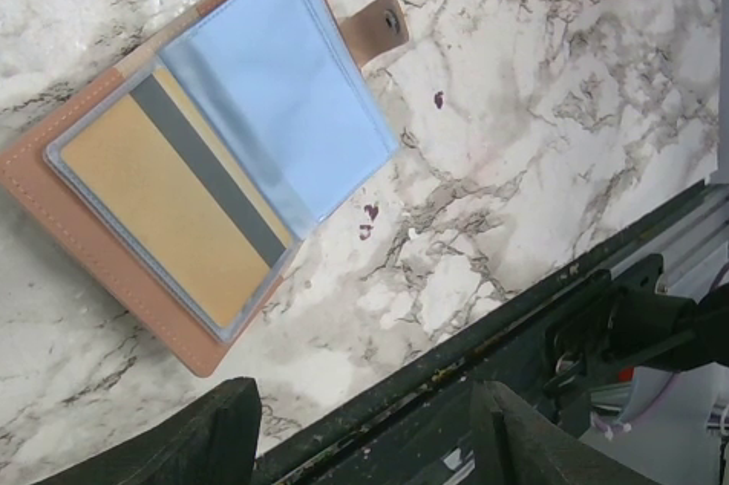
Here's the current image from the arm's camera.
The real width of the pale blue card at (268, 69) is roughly 9.4 centimeters.
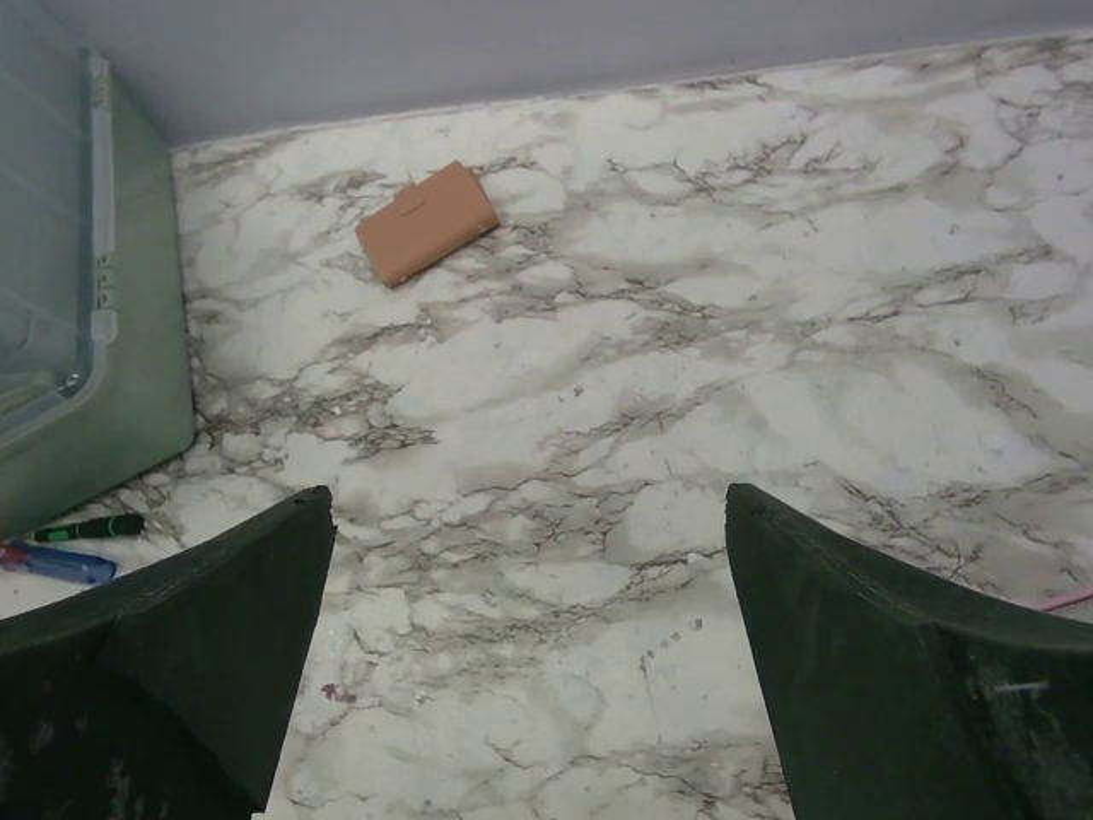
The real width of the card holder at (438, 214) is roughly 10.6 centimeters.
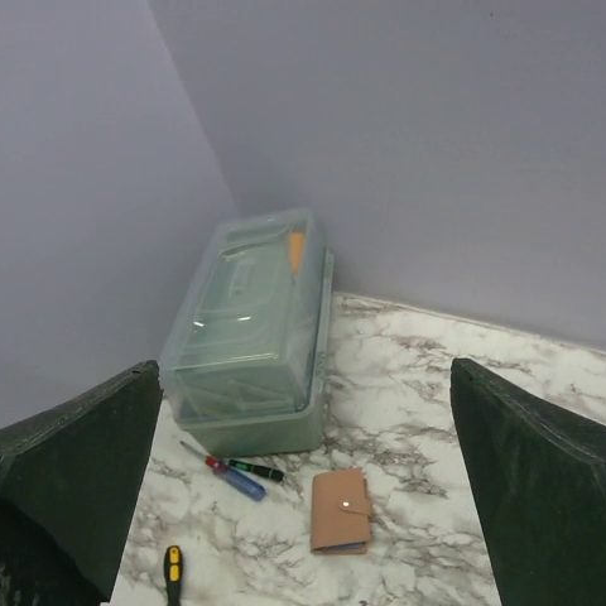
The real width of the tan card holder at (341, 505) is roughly 8.1 centimeters.
